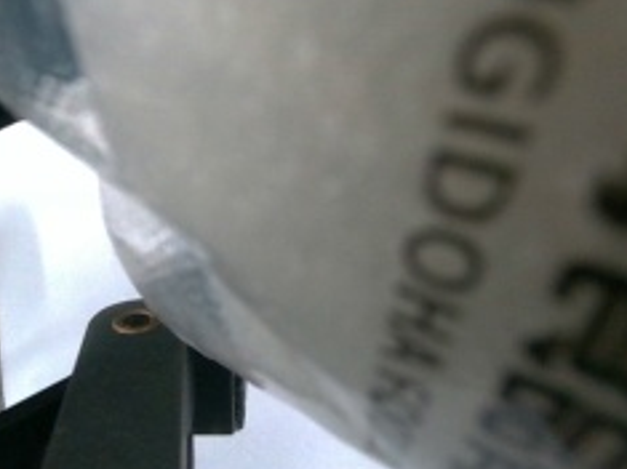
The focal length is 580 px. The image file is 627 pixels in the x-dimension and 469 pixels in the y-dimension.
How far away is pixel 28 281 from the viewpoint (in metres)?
0.28

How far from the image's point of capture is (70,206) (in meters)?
0.31

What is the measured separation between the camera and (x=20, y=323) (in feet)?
0.87

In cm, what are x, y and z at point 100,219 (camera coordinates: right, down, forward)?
(-11.1, -0.8, 29.5)

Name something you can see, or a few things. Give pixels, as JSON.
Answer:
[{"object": "printed bag", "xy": [462, 147]}]

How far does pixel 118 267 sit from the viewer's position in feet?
0.90

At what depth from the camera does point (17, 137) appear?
354 mm

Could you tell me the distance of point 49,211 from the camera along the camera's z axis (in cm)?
30.7

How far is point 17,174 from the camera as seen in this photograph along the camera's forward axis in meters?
0.33

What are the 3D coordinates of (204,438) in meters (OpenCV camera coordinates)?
(-0.040, 0.074, 0.214)

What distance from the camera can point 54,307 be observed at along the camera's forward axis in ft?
0.88
